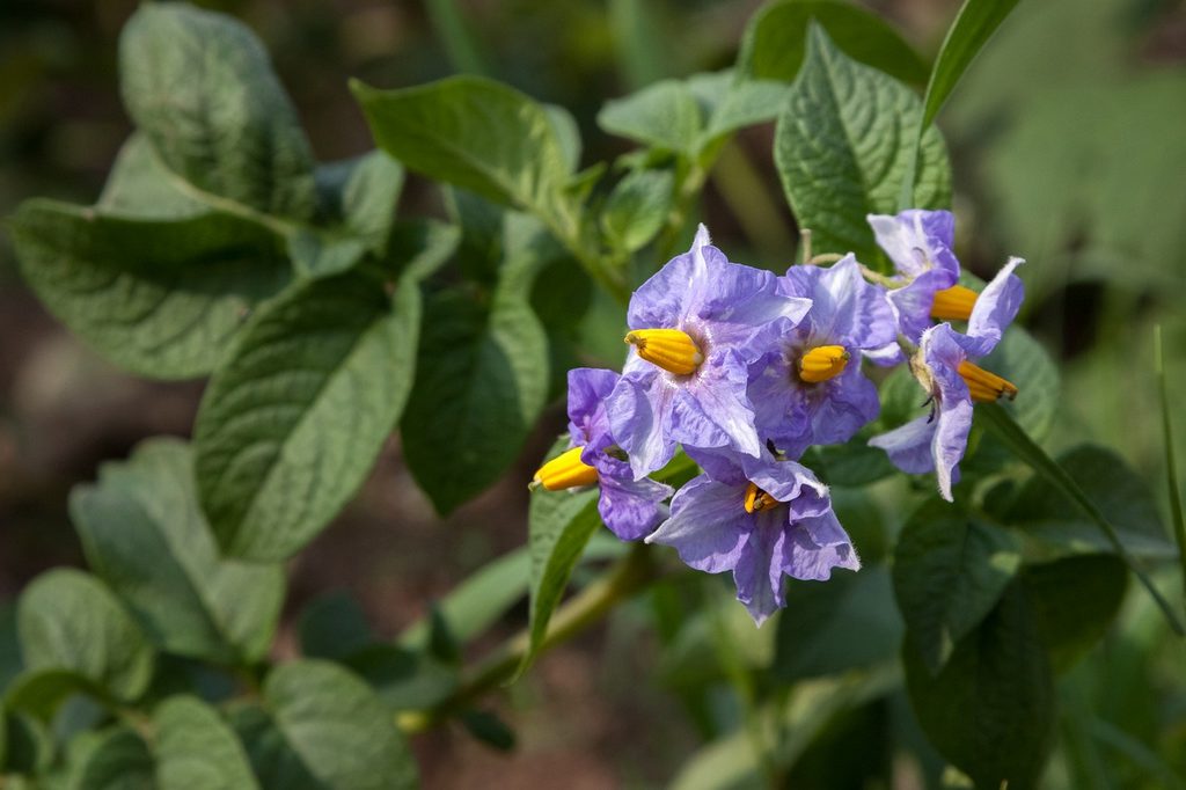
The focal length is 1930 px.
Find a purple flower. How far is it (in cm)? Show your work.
Pixel: (695, 356)
Endpoints: (641, 477), (736, 263)
Span in the image = √((736 − 641)² + (477 − 263)²) = 234 px
Actual span ≈ 2.9 cm
Distance = focal length × actual span / span in the image = 1930 × 2.9 / 234 = 23.9 cm
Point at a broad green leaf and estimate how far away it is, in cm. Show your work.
Pixel: (480, 378)
Endpoints: (439, 510), (527, 218)
Span in the image = √((527 − 439)² + (510 − 218)²) = 305 px
Actual span ≈ 4.8 cm
Distance = focal length × actual span / span in the image = 1930 × 4.8 / 305 = 30.4 cm
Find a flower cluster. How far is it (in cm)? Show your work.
Pixel: (780, 399)
Endpoints: (544, 488), (1018, 263)
Span in the image = √((1018 − 544)² + (488 − 263)²) = 525 px
Actual span ≈ 6.6 cm
Distance = focal length × actual span / span in the image = 1930 × 6.6 / 525 = 24.3 cm
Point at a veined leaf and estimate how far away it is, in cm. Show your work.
Pixel: (306, 407)
Endpoints: (224, 549), (432, 248)
Span in the image = √((432 − 224)² + (549 − 248)²) = 366 px
Actual span ≈ 5.7 cm
Distance = focal length × actual span / span in the image = 1930 × 5.7 / 366 = 30.1 cm
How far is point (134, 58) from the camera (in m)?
0.322
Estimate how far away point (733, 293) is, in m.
0.240
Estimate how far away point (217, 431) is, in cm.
29.7
